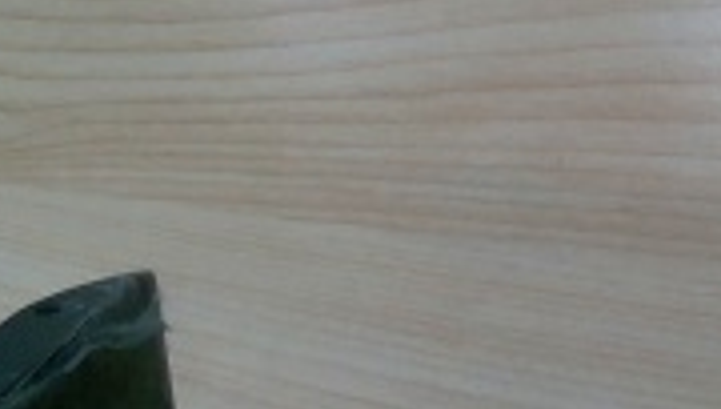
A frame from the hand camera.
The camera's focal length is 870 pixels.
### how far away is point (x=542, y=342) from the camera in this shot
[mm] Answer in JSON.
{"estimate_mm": 131}

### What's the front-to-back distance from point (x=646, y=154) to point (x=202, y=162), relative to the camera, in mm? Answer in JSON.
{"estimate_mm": 28}

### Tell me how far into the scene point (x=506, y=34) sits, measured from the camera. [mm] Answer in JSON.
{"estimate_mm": 181}

